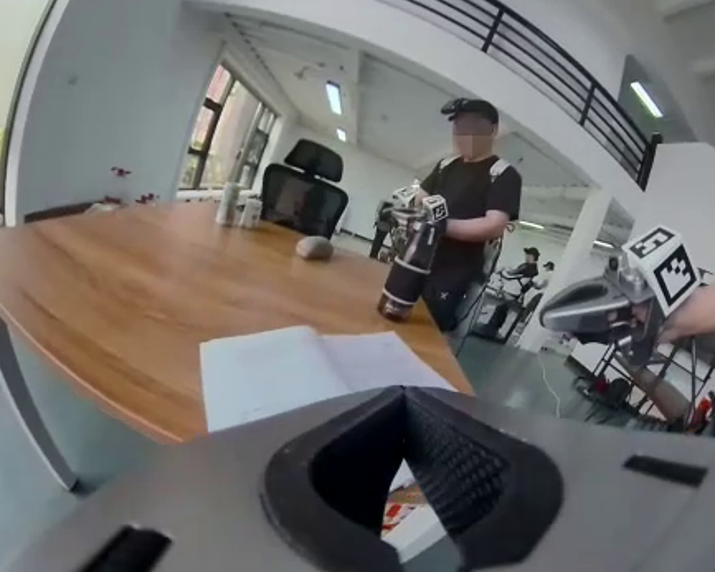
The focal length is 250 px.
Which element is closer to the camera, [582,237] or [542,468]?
[542,468]

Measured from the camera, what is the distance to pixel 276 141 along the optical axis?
5267 millimetres

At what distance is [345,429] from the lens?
0.071 metres

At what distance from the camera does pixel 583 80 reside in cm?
166.3

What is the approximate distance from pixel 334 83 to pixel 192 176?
2.907m

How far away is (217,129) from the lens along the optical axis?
12.573 feet

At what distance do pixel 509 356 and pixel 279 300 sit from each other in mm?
2901

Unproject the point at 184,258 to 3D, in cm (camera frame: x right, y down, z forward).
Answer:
(-39.1, -5.4, 51.5)

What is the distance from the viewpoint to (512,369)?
222.8 cm

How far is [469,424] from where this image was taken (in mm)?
68

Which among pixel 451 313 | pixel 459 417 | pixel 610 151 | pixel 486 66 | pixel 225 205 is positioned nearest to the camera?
pixel 459 417

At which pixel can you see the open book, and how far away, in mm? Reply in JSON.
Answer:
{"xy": [319, 371], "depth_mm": 341}

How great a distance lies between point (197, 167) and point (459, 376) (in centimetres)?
509.6

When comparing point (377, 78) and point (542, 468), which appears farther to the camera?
point (377, 78)

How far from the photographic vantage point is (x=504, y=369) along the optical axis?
7.182ft

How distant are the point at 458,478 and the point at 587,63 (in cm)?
428.4

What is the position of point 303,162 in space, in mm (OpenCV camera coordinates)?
(-337, -715, 1366)

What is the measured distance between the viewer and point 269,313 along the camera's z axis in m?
0.461
